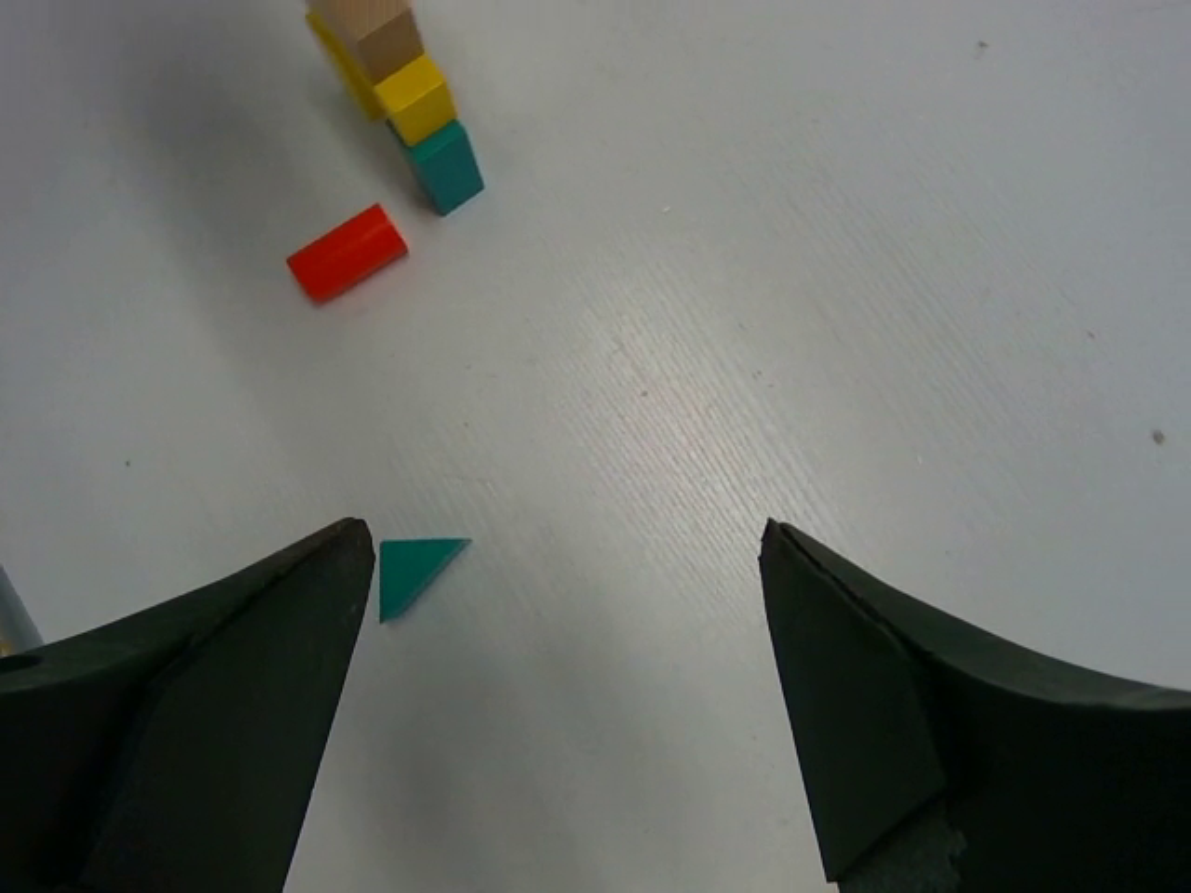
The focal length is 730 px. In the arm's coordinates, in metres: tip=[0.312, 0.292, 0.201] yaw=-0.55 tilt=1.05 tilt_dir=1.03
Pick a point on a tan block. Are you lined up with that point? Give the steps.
Tan block: pixel (386, 32)
Going straight down, the gripper lands at: (583, 559)
Gap right in the image ≈ -0.071 m
Gap up in the image ≈ 0.185 m
Image right, in the arm's axes = (cos(yaw), sin(yaw)) = (cos(-0.55), sin(-0.55)) = (0.853, -0.523)
Image up, in the arm's axes = (-sin(yaw), cos(yaw)) = (0.523, 0.853)
Move = gap right · image right + gap up · image up = -0.071 · (0.853, -0.523) + 0.185 · (0.523, 0.853) = (0.036, 0.195) m
Goal = tip + move = (0.312, 0.292) + (0.036, 0.195) = (0.348, 0.487) m
Distance to move = √(0.036² + 0.195²) = 0.198 m
Lined up (within 0.02 m)? 0.198 ≥ 0.02, so no
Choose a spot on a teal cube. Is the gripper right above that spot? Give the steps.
Teal cube: pixel (443, 166)
Going straight down, the gripper lands at: (583, 559)
Gap right in the image ≈ -0.062 m
Gap up in the image ≈ 0.167 m
Image right, in the arm's axes = (cos(yaw), sin(yaw)) = (cos(-0.55), sin(-0.55)) = (0.853, -0.523)
Image up, in the arm's axes = (-sin(yaw), cos(yaw)) = (0.523, 0.853)
Move = gap right · image right + gap up · image up = -0.062 · (0.853, -0.523) + 0.167 · (0.523, 0.853) = (0.034, 0.175) m
Goal = tip + move = (0.312, 0.292) + (0.034, 0.175) = (0.346, 0.467) m
Distance to move = √(0.034² + 0.175²) = 0.178 m
Lined up (within 0.02 m)? 0.178 ≥ 0.02, so no
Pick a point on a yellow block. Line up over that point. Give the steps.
Yellow block: pixel (415, 93)
Going straight down, the gripper lands at: (583, 559)
Gap right in the image ≈ -0.065 m
Gap up in the image ≈ 0.175 m
Image right, in the arm's axes = (cos(yaw), sin(yaw)) = (cos(-0.55), sin(-0.55)) = (0.853, -0.523)
Image up, in the arm's axes = (-sin(yaw), cos(yaw)) = (0.523, 0.853)
Move = gap right · image right + gap up · image up = -0.065 · (0.853, -0.523) + 0.175 · (0.523, 0.853) = (0.036, 0.183) m
Goal = tip + move = (0.312, 0.292) + (0.036, 0.183) = (0.348, 0.475) m
Distance to move = √(0.036² + 0.183²) = 0.187 m
Lined up before moving (within 0.02 m)? 0.187 ≥ 0.02, so no
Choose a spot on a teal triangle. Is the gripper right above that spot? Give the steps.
Teal triangle: pixel (412, 562)
Going straight down, the gripper lands at: (583, 559)
Gap right in the image ≈ -0.073 m
Gap up in the image ≈ -0.002 m
Image right, in the arm's axes = (cos(yaw), sin(yaw)) = (cos(-0.55), sin(-0.55)) = (0.853, -0.523)
Image up, in the arm's axes = (-sin(yaw), cos(yaw)) = (0.523, 0.853)
Move = gap right · image right + gap up · image up = -0.073 · (0.853, -0.523) + (-0.002) · (0.523, 0.853) = (-0.063, 0.036) m
Goal = tip + move = (0.312, 0.292) + (-0.063, 0.036) = (0.249, 0.328) m
Distance to move = √((-0.063)² + 0.036²) = 0.073 m
Lined up (within 0.02 m)? 0.073 ≥ 0.02, so no
